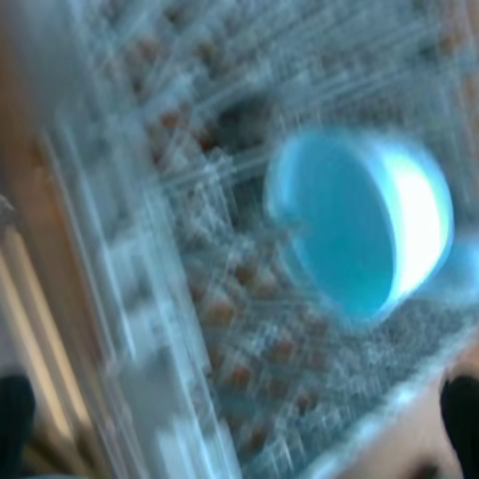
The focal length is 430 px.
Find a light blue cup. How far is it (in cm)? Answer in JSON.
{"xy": [357, 192], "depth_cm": 23.9}
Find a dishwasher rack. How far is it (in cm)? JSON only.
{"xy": [176, 84], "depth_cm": 32.8}
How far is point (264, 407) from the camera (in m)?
0.35
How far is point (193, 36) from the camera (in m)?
0.34
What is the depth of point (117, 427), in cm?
28.2
